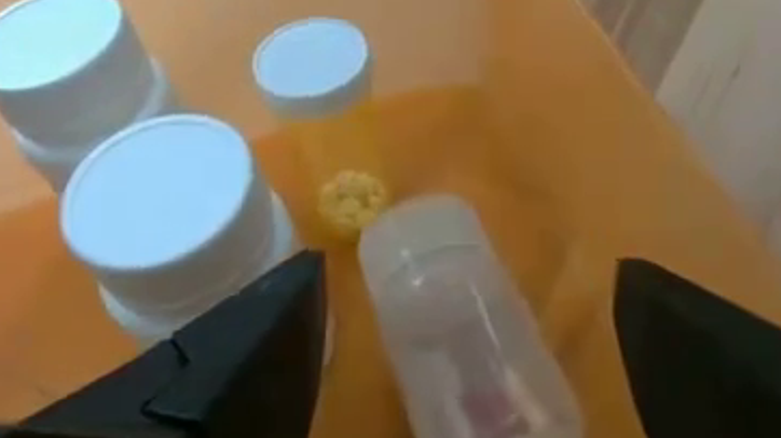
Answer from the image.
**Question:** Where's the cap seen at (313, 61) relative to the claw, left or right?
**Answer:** left

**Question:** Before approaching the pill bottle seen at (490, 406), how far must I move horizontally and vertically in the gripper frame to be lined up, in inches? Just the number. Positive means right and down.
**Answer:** [0.2, 1.7]

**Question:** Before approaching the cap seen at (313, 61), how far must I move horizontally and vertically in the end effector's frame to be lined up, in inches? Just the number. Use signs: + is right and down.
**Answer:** [-1.4, -0.9]

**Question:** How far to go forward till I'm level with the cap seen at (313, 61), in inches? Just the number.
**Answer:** 2.8

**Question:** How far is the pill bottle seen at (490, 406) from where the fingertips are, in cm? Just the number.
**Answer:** 5.3

